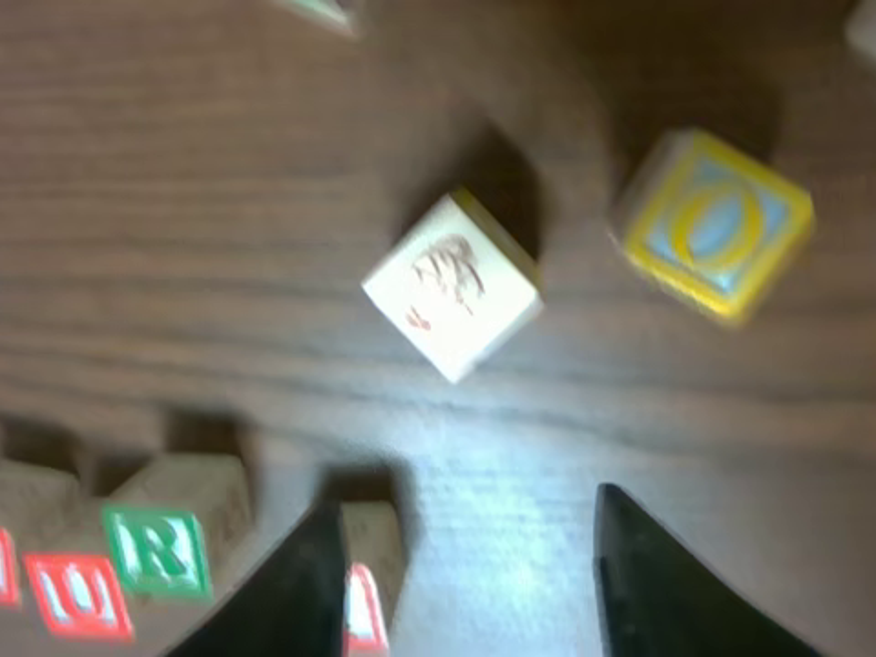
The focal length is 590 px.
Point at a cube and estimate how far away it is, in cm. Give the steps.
Location: (453, 285)
Edge pixels: (408, 236), (509, 336)
Span in pixels = √((509 - 408)² + (336 - 236)²) = 142 px
Real span ≈ 3.3 cm
Distance = focal length × real span / span in pixels = 590 × 3.3 / 142 = 13.7 cm
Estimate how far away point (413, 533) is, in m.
0.194
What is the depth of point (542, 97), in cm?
15.0
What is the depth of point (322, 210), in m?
0.166
